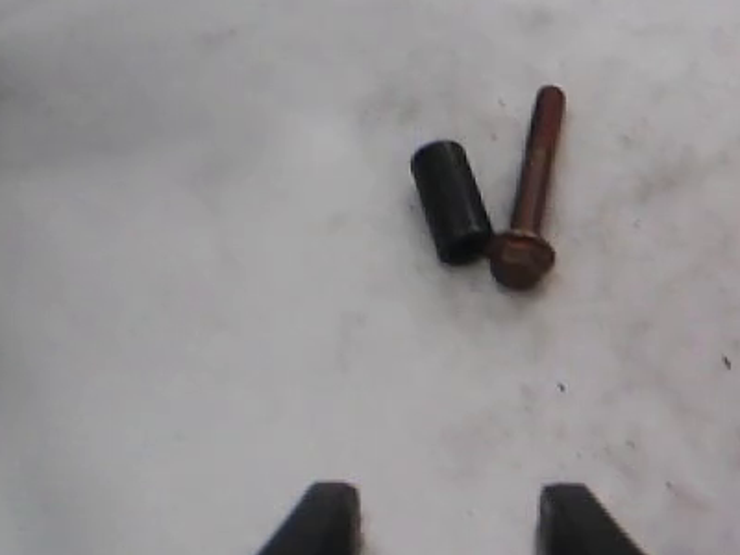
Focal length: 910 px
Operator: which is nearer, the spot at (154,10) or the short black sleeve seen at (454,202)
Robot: The short black sleeve seen at (454,202)
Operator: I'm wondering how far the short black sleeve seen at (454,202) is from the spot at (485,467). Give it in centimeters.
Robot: 7.6 cm
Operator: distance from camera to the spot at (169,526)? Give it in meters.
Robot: 0.236 m
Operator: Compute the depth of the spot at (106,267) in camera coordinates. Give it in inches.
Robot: 10.9 in
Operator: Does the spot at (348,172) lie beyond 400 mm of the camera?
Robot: No
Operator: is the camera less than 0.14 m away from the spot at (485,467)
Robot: No
